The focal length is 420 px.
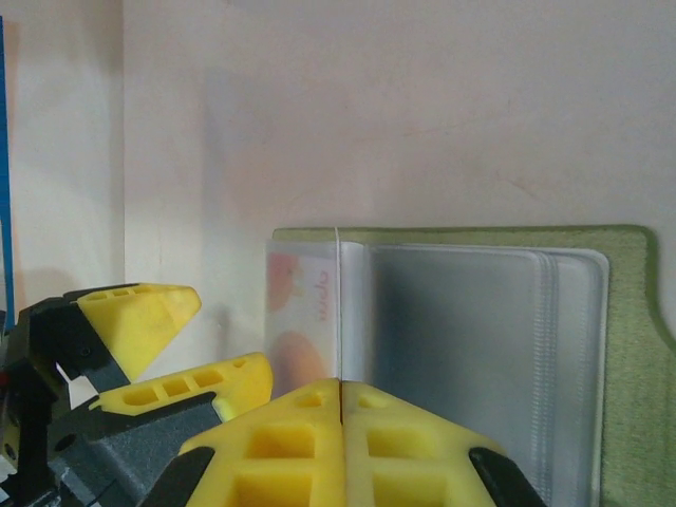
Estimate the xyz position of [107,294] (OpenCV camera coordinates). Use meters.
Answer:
(-0.130, 0.023, 0.235)

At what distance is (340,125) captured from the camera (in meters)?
0.168

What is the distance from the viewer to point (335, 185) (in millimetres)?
171

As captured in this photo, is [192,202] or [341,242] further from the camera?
[192,202]

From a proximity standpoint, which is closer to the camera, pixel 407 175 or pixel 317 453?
pixel 317 453

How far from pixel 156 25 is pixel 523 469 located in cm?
47.7

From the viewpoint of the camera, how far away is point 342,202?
0.168 metres

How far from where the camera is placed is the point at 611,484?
8.9 cm

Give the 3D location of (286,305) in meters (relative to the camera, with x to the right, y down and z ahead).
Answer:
(-0.022, 0.023, 0.185)

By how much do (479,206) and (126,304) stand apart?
199 mm

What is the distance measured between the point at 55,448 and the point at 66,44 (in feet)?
2.035

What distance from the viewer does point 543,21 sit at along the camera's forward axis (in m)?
0.100

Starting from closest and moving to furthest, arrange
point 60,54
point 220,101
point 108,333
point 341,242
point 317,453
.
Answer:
point 317,453 → point 341,242 → point 108,333 → point 220,101 → point 60,54

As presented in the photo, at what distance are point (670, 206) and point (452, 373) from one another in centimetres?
6.5

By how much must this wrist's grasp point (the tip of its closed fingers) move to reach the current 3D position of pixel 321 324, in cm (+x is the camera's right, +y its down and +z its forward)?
(-0.7, -0.6, 6.9)

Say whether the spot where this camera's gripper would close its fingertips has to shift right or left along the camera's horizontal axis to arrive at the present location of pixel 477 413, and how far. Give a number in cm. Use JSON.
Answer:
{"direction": "right", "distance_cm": 3.7}

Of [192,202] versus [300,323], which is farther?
[192,202]

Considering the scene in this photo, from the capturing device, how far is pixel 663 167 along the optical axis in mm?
82

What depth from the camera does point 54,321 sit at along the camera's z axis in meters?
0.213

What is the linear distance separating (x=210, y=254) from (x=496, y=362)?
230 mm

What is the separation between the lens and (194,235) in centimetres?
32.4

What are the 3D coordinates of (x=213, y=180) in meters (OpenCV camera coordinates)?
(-0.084, -0.051, 0.286)

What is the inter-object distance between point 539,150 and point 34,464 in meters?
0.195

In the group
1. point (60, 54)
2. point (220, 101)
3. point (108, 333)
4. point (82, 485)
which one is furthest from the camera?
point (60, 54)

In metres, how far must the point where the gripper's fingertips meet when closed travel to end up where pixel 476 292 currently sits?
0.047

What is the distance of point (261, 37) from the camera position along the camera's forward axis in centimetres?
22.4

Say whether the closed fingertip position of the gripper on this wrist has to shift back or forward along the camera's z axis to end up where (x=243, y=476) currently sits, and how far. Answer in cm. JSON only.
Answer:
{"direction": "back", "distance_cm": 3.5}
